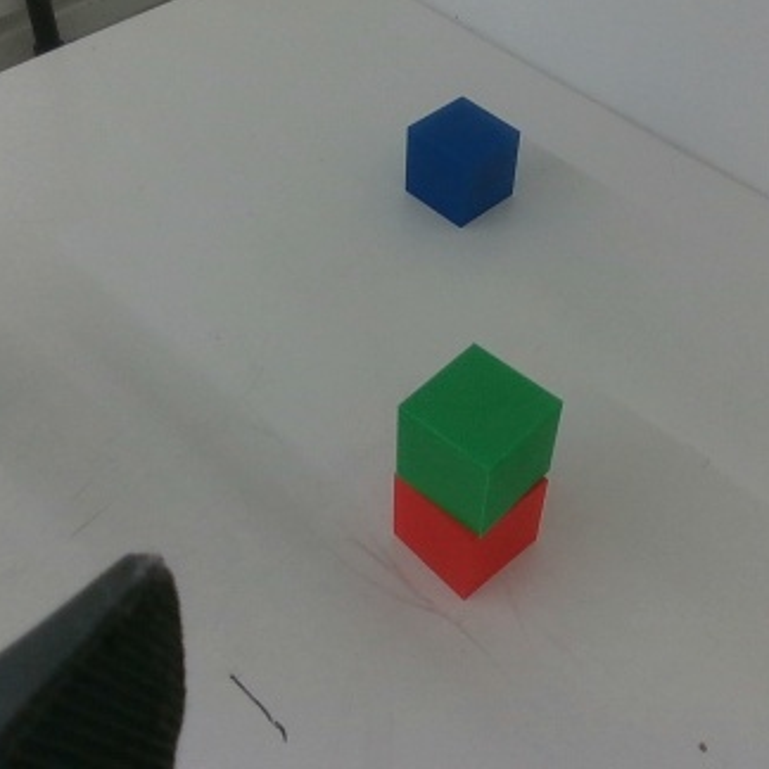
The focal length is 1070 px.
> If you set aside whichever of the blue cube seen at x=464, y=141 and the green cube seen at x=478, y=421 is farther from the camera, is the blue cube seen at x=464, y=141 what remains?
No.
> A robot must reject the incorrect claim about distance to the camera. Which does it reject: the blue cube seen at x=464, y=141 is nearer or the green cube seen at x=478, y=421 is nearer?
The blue cube is nearer.
> Treating the picture as a map oriented with south at the top, which is further south: the green cube seen at x=478, y=421 or the blue cube seen at x=464, y=141?
The blue cube.
